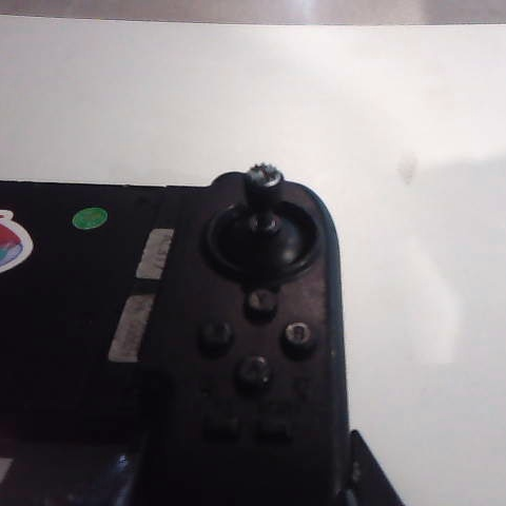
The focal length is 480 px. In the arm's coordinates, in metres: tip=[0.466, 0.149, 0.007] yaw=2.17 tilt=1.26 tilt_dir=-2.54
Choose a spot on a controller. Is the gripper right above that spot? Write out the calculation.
Controller: at (170, 316)
Spot straight below the gripper: (247, 438)
Gap right in the picture ≈ -0.021 m
Gap up in the picture ≈ 0.028 m
Picture right, in the arm's axes = (cos(yaw), sin(yaw)) = (cos(2.17), sin(2.17)) = (-0.564, 0.826)
Picture up, in the arm's axes = (-sin(yaw), cos(yaw)) = (-0.826, -0.564)
Move = gap right · picture right + gap up · picture up = -0.021 · (-0.564, 0.826) + 0.028 · (-0.826, -0.564) = (-0.011, -0.033) m
New position = tip + move = (0.466, 0.149) + (-0.011, -0.033) = (0.455, 0.116) m
Distance to move = √((-0.011)² + (-0.033)²) = 0.035 m
Lined up (within 0.02 m)? 0.035 ≥ 0.02, so no
